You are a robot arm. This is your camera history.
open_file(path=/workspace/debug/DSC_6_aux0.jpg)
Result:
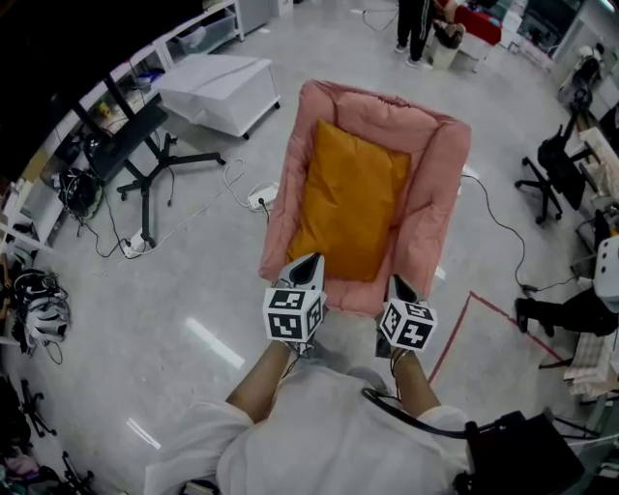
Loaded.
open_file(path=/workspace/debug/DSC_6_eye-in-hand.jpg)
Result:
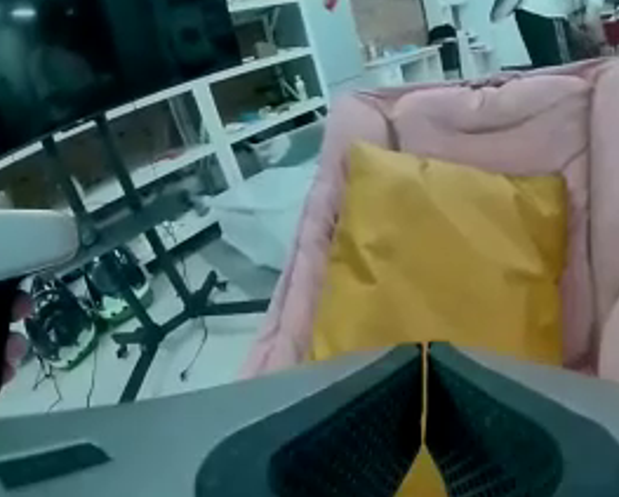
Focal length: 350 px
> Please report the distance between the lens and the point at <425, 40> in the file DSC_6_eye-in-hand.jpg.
Around 4.04 m.
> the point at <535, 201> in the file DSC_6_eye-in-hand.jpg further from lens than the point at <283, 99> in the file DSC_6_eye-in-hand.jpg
Nope.
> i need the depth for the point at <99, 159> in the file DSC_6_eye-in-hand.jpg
Around 2.48 m.
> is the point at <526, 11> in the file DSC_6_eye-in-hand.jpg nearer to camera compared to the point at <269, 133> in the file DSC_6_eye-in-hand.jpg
Yep.
